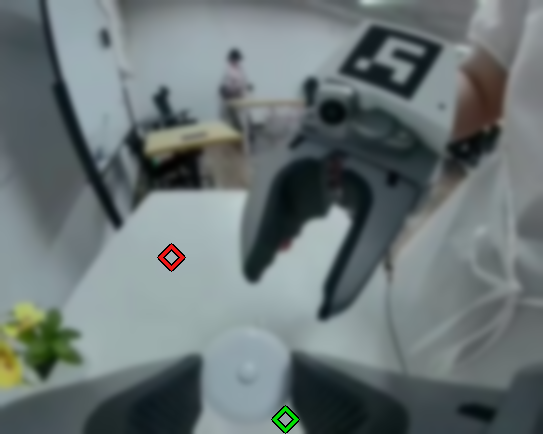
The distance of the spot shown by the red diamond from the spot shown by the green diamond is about 33.4 centimeters.
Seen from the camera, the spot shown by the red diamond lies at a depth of 35.6 centimeters.
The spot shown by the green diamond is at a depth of 16.0 centimeters.
